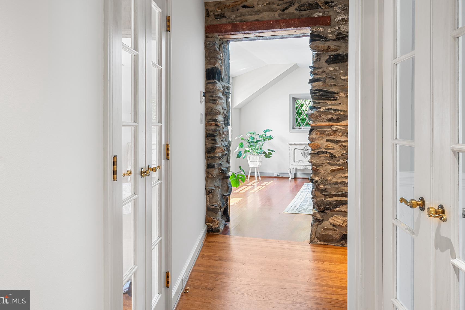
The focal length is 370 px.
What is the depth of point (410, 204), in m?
1.17
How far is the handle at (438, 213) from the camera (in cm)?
100.8
